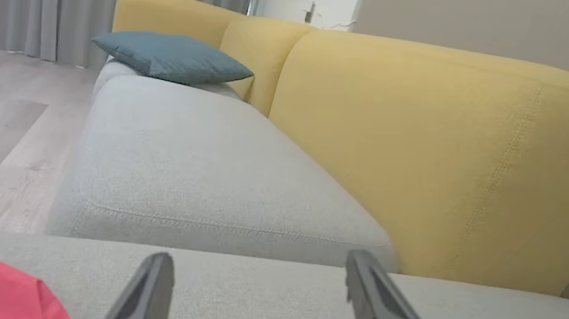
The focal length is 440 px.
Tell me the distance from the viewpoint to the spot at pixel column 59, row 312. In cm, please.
About 26 cm.
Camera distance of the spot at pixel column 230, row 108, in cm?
The depth is 141 cm.
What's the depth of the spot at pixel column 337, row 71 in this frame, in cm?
It's 125 cm away.
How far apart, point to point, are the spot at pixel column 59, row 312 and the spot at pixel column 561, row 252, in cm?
Roughly 80 cm.
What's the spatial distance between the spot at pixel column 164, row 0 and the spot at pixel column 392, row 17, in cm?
About 160 cm, straight-line.
